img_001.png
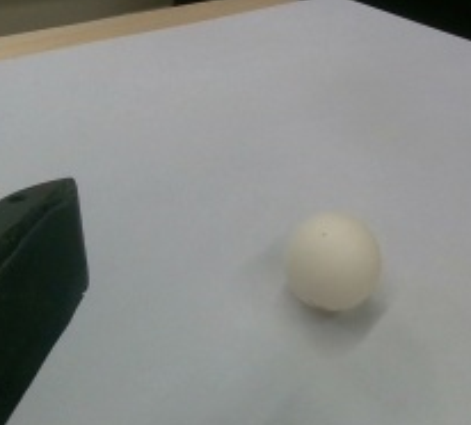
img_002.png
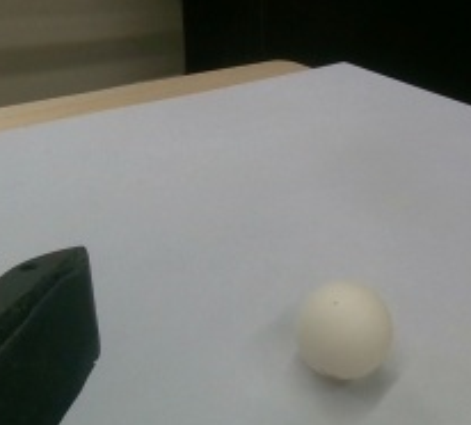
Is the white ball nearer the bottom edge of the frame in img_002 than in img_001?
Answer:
Yes
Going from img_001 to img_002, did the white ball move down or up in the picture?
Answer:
Down
